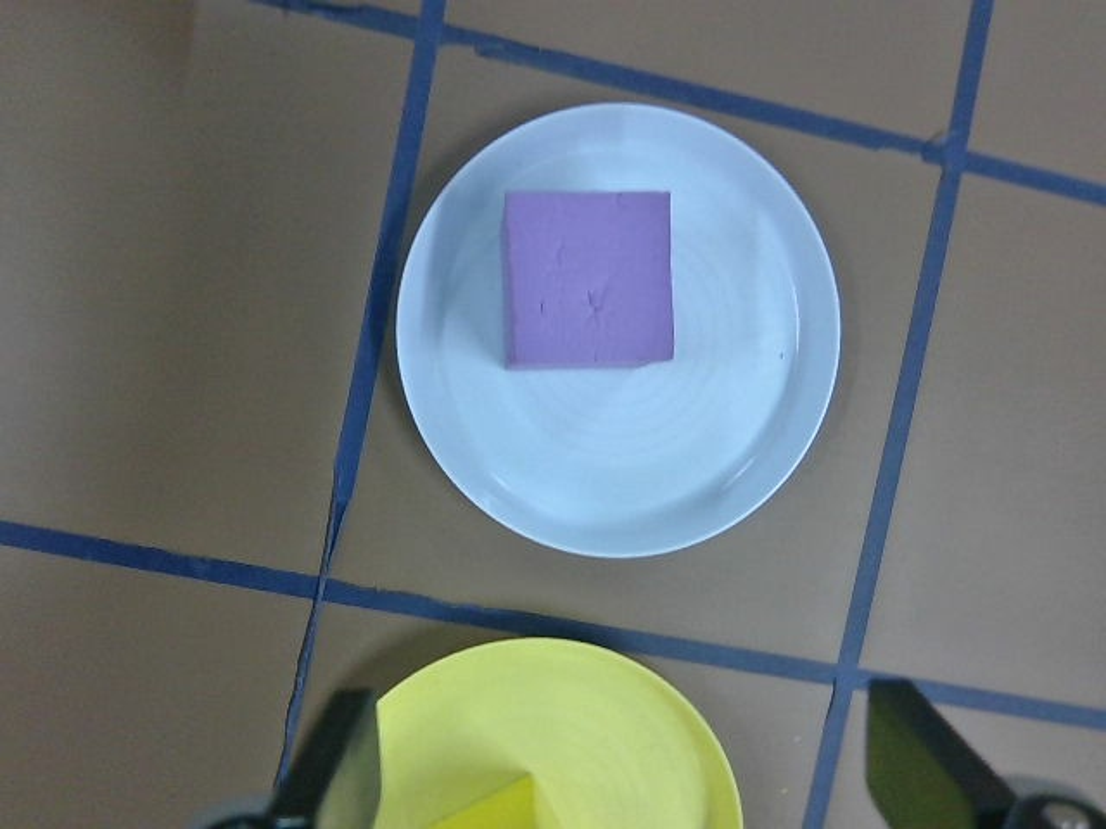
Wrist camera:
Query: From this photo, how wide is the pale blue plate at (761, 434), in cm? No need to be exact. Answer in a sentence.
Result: The pale blue plate at (761, 434) is approximately 19 centimetres in width.
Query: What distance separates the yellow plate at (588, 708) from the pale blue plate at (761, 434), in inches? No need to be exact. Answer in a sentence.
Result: The segment joining the yellow plate at (588, 708) and the pale blue plate at (761, 434) has a length of 6 inches.
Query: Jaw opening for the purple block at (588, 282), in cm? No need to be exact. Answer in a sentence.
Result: The real width of the purple block at (588, 282) is roughly 6 centimetres.
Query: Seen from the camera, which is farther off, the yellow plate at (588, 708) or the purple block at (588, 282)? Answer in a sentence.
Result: Between the purple block at (588, 282) and the yellow plate at (588, 708), the one that lies farther from the camera is the yellow plate.
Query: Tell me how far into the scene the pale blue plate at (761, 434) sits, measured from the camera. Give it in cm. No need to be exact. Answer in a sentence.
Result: The estimated depth of the pale blue plate at (761, 434) from the camera is 36 centimetres.
